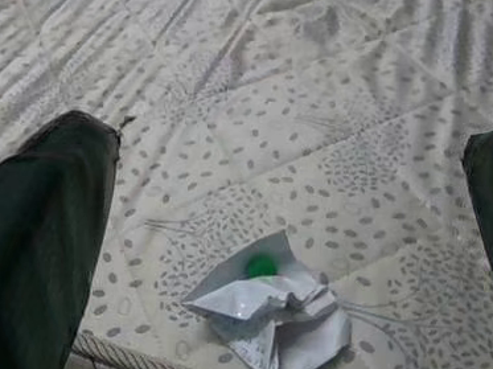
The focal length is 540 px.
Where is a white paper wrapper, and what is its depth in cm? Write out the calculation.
Location: (284, 324)
Edge pixels: (227, 260), (314, 368)
Span in the image = sqrt((314 - 227)^2 + (368 - 260)^2) = 139 px
Physical span ≈ 7.5 cm
Depth = focal length * physical span / span in the image = 540 * 7.5 / 139 = 29.1 cm
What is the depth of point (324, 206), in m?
0.370
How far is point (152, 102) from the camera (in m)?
0.467
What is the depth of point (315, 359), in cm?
28.8
